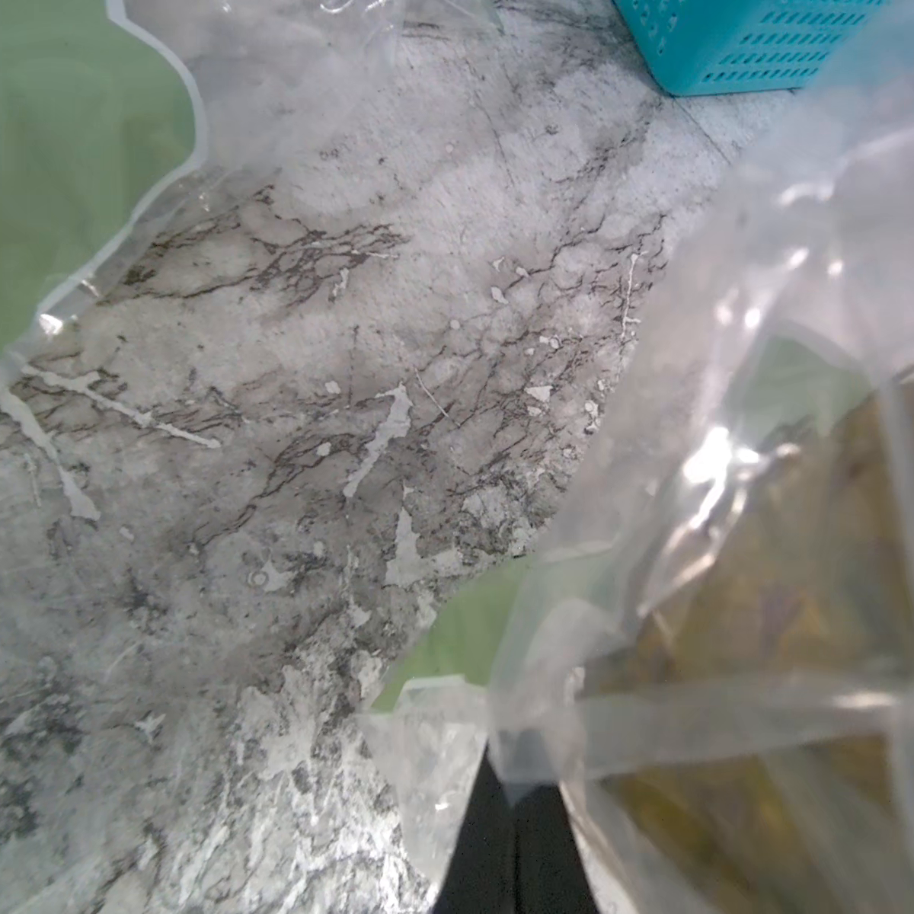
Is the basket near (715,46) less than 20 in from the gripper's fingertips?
Yes
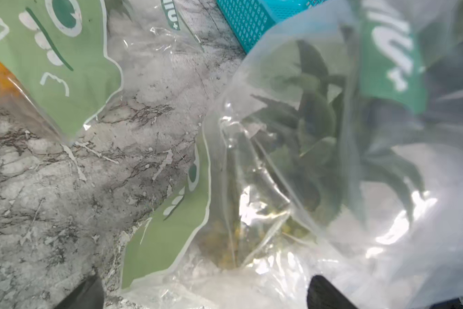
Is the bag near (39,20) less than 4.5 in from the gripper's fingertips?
No
